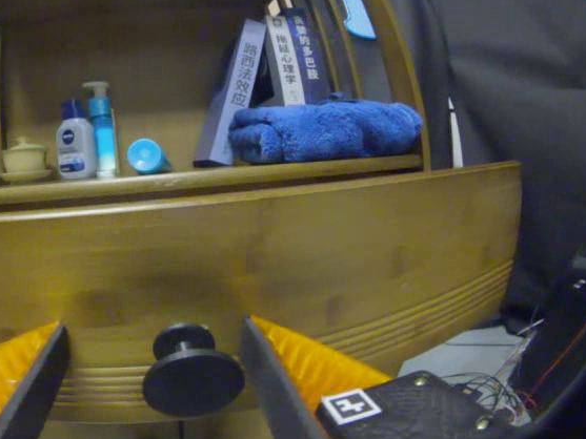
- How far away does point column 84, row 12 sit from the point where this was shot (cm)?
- 45.0 centimetres
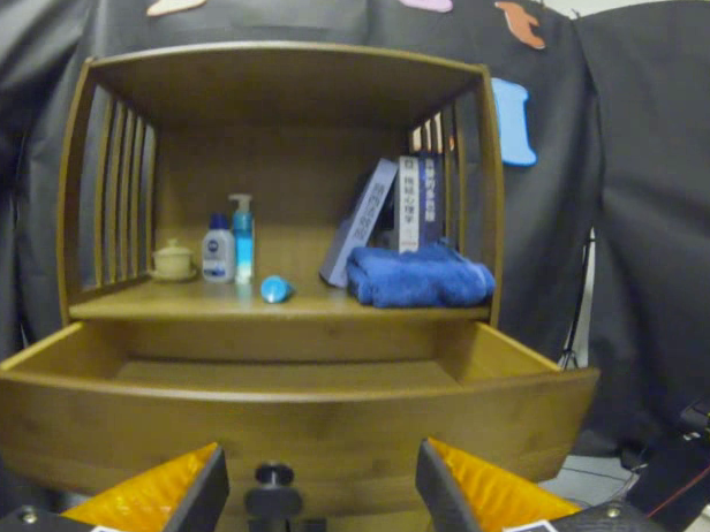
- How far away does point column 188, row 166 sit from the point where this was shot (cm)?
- 72.3 centimetres
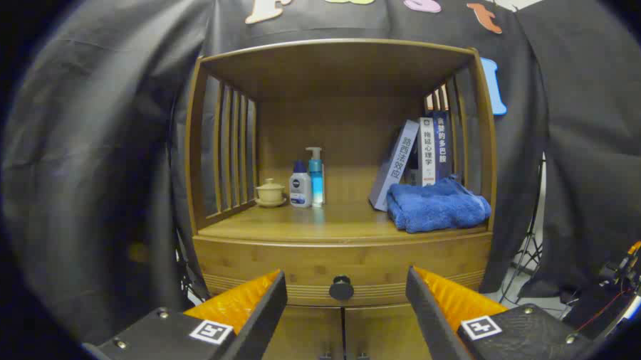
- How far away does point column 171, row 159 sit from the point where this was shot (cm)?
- 74.2 centimetres
